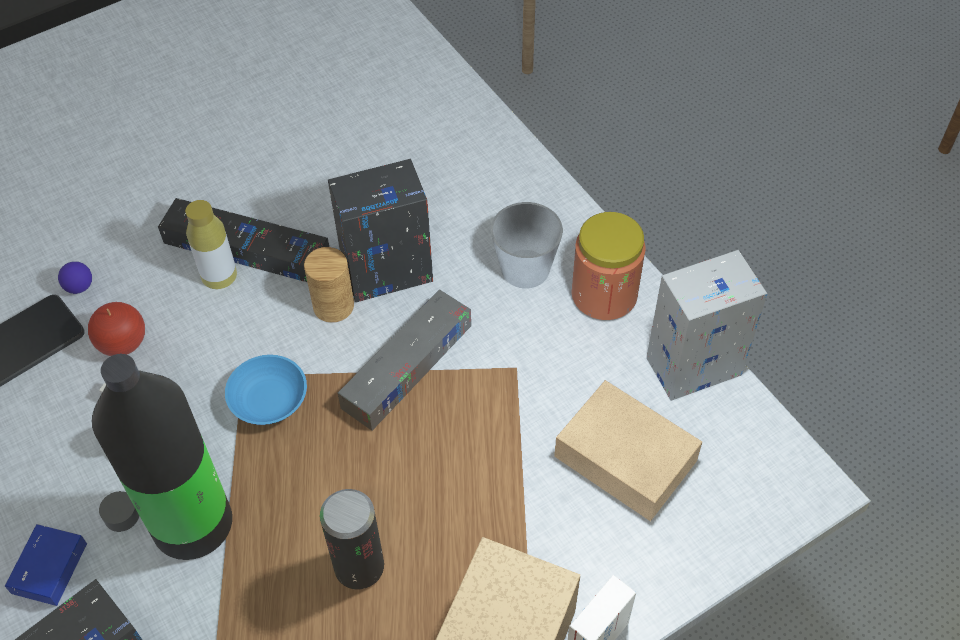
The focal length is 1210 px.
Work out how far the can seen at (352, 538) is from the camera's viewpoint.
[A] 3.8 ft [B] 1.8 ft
A
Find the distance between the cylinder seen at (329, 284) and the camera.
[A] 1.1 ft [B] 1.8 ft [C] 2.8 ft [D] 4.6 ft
D
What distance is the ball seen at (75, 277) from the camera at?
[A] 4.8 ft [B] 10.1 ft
A
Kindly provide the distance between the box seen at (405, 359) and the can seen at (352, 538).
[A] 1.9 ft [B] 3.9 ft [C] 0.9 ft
C
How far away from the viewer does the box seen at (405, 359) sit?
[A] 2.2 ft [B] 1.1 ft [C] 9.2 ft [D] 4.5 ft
D
